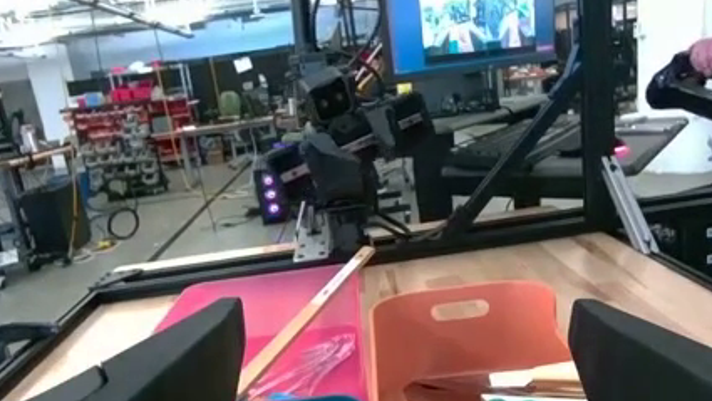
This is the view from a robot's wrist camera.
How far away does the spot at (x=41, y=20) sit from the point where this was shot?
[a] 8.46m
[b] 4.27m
[b] 4.27m
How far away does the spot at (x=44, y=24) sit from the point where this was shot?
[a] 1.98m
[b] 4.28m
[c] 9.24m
[b] 4.28m
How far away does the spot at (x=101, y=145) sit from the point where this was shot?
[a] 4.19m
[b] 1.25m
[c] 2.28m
[a] 4.19m
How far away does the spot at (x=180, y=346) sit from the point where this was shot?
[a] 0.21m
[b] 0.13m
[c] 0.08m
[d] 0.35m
[c] 0.08m
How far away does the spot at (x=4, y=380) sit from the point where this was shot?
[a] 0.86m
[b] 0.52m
[b] 0.52m
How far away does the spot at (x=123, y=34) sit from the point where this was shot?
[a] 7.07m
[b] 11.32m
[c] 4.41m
[c] 4.41m
